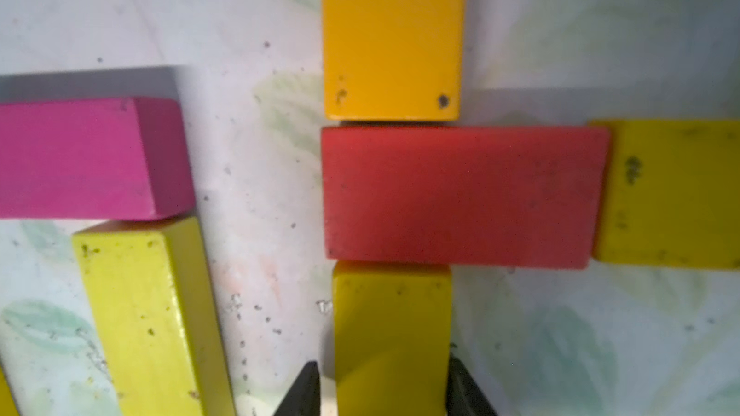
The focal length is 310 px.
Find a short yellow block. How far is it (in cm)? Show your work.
Pixel: (392, 302)
Opposite edges: (335, 361), (447, 361)
Apparent span = 447 − 335 = 112 px
Physical span ≈ 2.8 cm
Distance = focal length × physical span ÷ apparent span = 310 × 2.8 ÷ 112 = 7.8 cm
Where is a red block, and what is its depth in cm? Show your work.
Pixel: (435, 194)
Opposite edges: (323, 196), (600, 197)
Apparent span = √((600 − 323)² + (197 − 196)²) = 277 px
Physical span ≈ 5.9 cm
Distance = focal length × physical span ÷ apparent span = 310 × 5.9 ÷ 277 = 6.6 cm
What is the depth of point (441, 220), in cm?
6.9
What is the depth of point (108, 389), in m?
0.113
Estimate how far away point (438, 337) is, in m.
0.076
